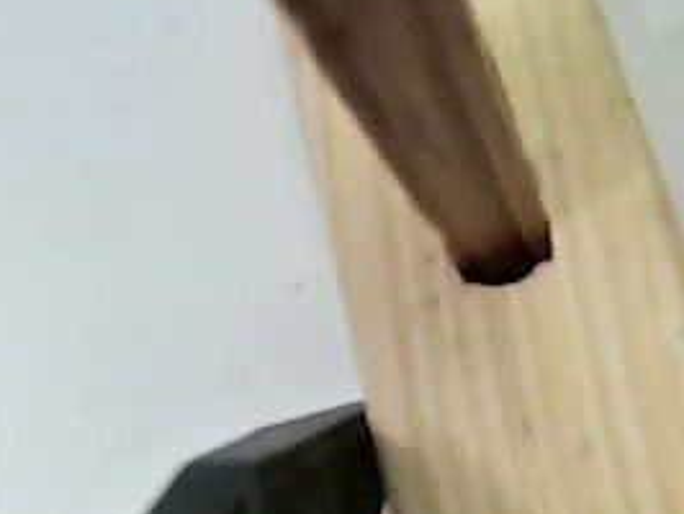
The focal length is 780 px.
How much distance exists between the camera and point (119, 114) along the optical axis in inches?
5.83

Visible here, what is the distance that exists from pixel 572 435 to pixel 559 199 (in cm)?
2.8

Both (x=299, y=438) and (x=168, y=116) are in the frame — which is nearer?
(x=299, y=438)

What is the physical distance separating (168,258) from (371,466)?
0.181ft

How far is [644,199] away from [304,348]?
0.055 m

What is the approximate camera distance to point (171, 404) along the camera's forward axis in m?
0.123

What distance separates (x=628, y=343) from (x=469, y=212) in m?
0.023

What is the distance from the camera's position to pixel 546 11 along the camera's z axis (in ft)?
0.331

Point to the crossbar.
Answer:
(353, 14)

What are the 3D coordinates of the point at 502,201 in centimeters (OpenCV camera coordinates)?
(1.5, -0.5, 7.4)

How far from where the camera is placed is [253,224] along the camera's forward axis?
0.130m

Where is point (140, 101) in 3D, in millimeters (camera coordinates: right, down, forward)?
(-31, -24, 148)

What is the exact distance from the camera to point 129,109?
14.8 cm

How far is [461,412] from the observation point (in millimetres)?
83

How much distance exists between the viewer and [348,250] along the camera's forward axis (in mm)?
98

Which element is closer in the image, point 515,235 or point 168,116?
point 515,235

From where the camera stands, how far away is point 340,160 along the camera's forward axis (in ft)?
0.336
